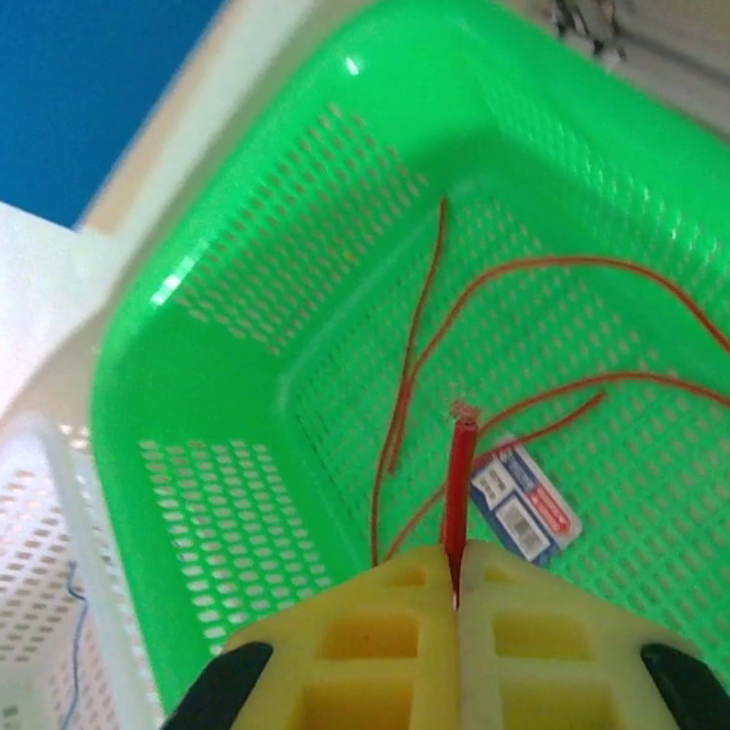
Where should a robot be, right or left of the white basket at <34, 520>, to pull it away from the side edge of the picture it's nearest?
Right
To lose sight of the green basket at <247, 376> as quickly as possible by panning, which way should the camera go, left or right?
Right
